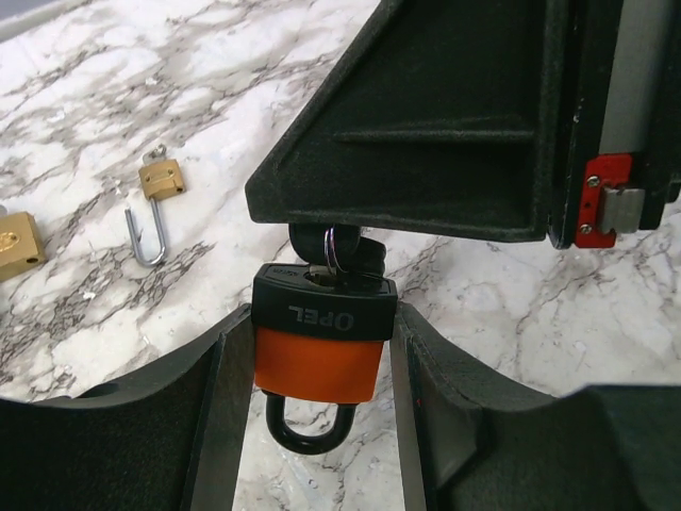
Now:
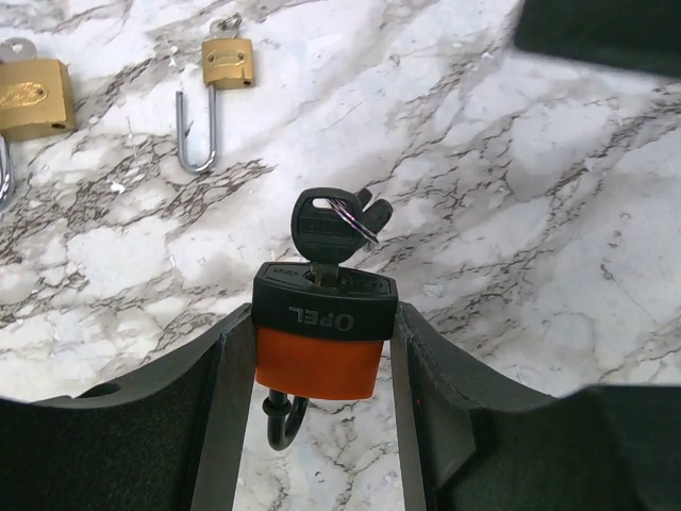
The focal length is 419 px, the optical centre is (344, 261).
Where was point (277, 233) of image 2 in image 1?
[228, 293]
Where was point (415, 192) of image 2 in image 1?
hidden
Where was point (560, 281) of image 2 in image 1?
[460, 263]
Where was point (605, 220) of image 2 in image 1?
hidden
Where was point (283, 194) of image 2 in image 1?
[227, 262]
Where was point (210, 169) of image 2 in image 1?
[163, 260]
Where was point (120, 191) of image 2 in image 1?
[92, 297]
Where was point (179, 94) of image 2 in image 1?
[127, 211]
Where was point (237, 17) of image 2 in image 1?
[162, 147]
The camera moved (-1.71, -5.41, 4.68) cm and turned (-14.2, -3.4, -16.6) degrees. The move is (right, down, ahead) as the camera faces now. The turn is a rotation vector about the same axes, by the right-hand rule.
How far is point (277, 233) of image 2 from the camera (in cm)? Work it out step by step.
Same point in image 1: (228, 293)
Lens distortion: small
Corrected for the turn = (228, 293) rotated by (14.2, 3.4, 16.6) degrees = (263, 159)
Disparity in y = 159 - 233 = -74 px
Pixels from centre = 159 - 261 = -102 px
Depth = (focal length × move down - pixels from centre × move ahead) / disparity = (419 × (-5.41) - (-102) × 4.68) / (-74) = (-2266.79 - (-477.36)) / (-74) = -1789.43 / (-74) = 24.2 cm
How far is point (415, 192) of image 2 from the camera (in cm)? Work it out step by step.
Same point in image 1: hidden, so can't triangulate
Depth by eye ≈ 24.3 cm
